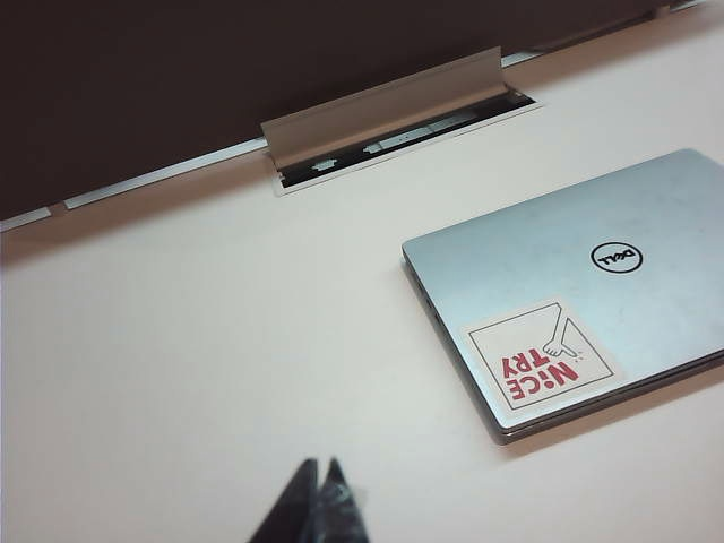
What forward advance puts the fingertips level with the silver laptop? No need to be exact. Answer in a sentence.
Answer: The remaining forward travel before the fingers are even with the silver laptop is 29 centimetres.
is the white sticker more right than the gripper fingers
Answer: yes
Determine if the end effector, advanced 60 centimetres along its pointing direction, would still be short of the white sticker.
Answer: no
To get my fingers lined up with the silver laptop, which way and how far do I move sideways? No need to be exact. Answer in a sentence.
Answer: Lining my fingers up with the silver laptop takes a sideways move of 17 centimetres right.
